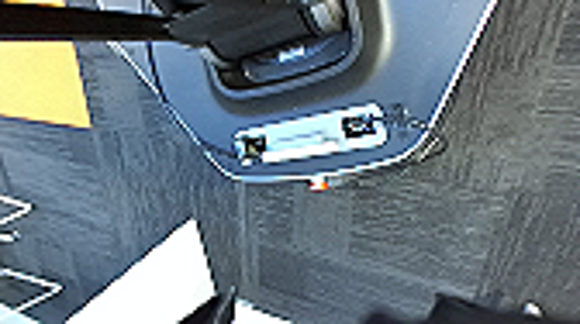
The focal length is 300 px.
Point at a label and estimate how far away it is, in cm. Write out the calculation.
Position in the image: (305, 139)
Edges: (235, 148), (385, 123)
Size in pixels = √((385 - 235)² + (148 - 123)²) = 152 px
Real size ≈ 21.9 cm
Depth = focal length × real size / size in pixels = 300 × 21.9 / 152 = 43.2 cm
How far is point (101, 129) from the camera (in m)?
0.98
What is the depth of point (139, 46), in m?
0.51
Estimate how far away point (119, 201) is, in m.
1.08
